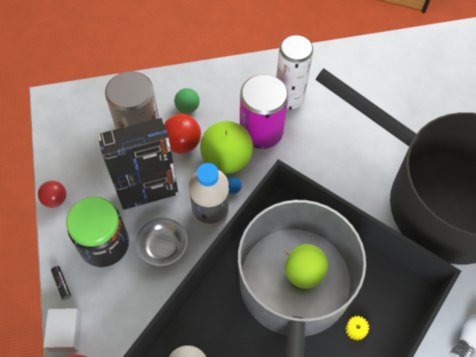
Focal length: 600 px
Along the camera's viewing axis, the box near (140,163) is 830 millimetres out.
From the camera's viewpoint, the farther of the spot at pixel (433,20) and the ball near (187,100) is the spot at pixel (433,20).
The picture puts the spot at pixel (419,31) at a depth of 1110 millimetres.
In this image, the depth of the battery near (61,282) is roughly 866 millimetres.
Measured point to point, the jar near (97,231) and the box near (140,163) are 109 millimetres apart.
